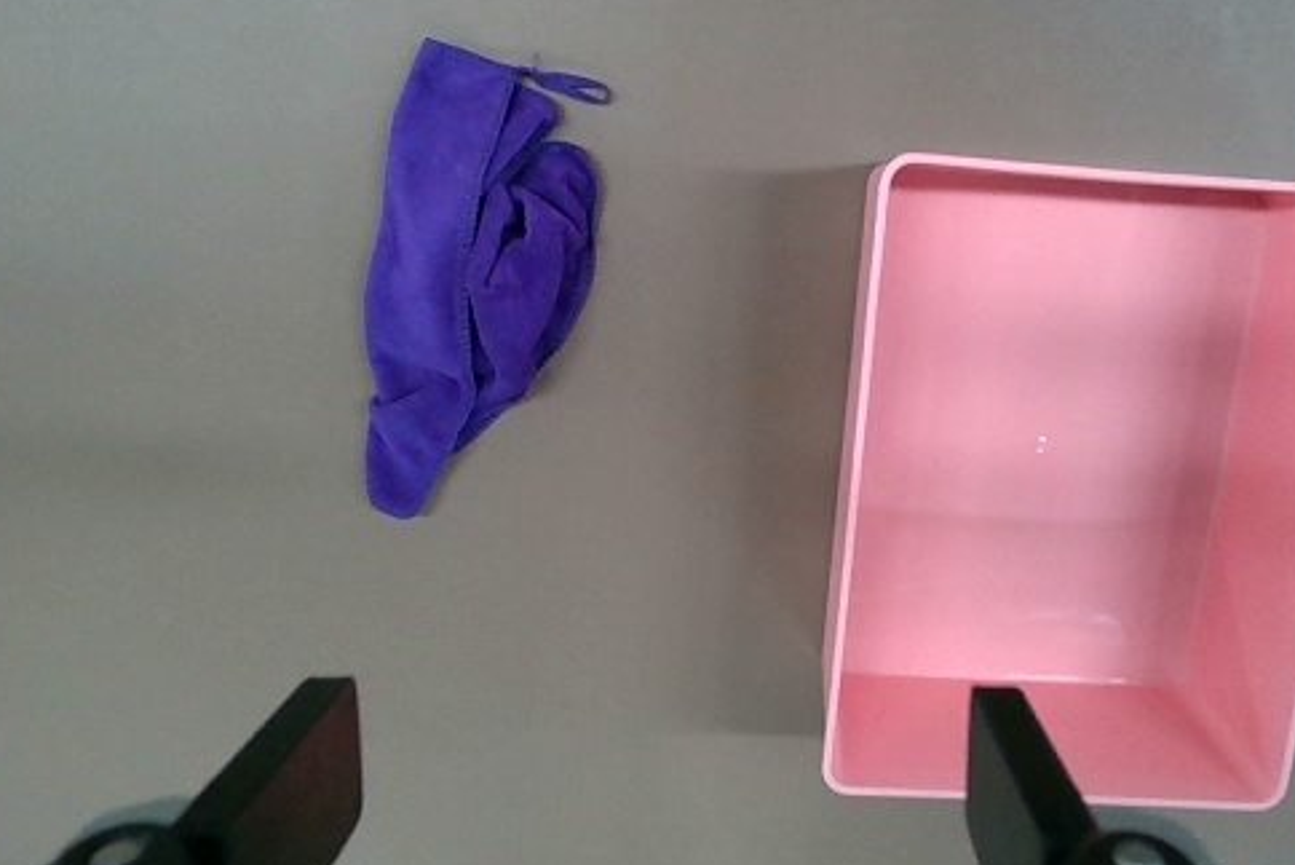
(1) How far does the cloth lie from the point of view of this shot, in cm? Tell me briefly.
Solution: Along the camera's viewing axis, the cloth is 52.3 centimetres out.
(2) I'm curious how long the cloth is. Measure in cm. Tell me briefly.
Solution: The longest measurement of the cloth is around 20.9 centimetres.
(3) Determine whether the cloth is narrower than 22 centimetres. (yes/no)
Solution: Yes.
